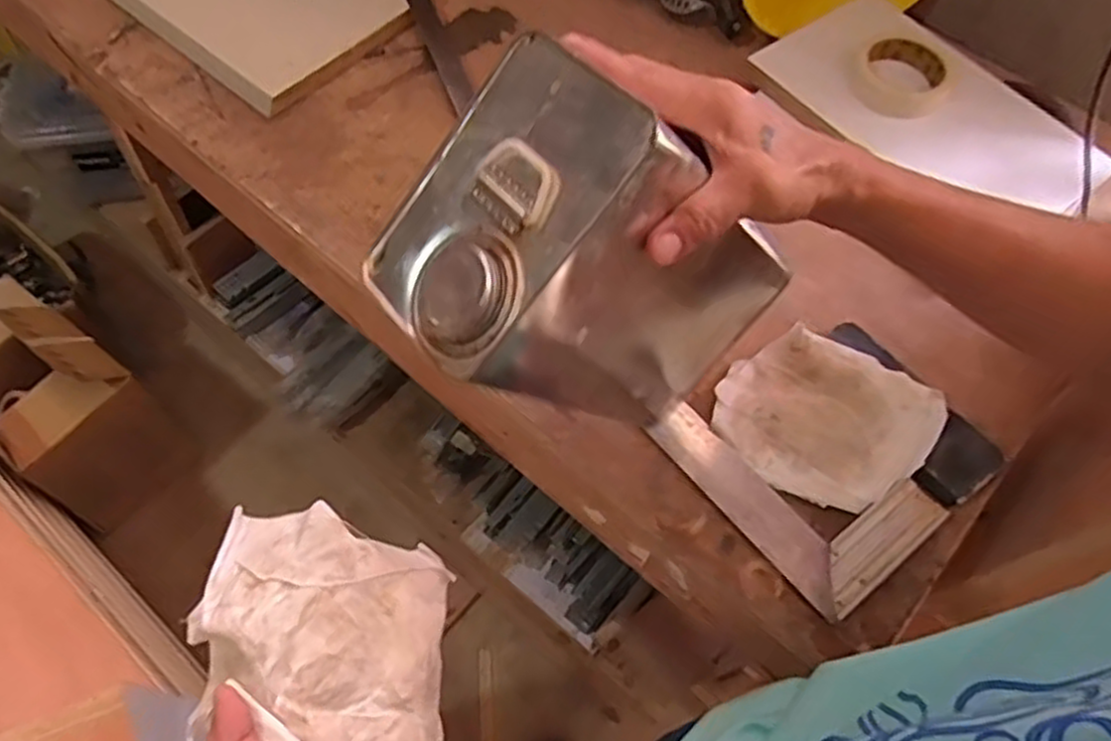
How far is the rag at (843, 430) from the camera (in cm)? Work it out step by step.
Opposite edges: (727, 370), (921, 467)
Physical size ≈ 18.2 cm
Size in the image = √((921 − 727)² + (467 − 370)²) = 217 px
Focal length ≈ 750 px
Depth = focal length × physical size ÷ size in the image = 750 × 18.2 ÷ 217 = 62.9 cm
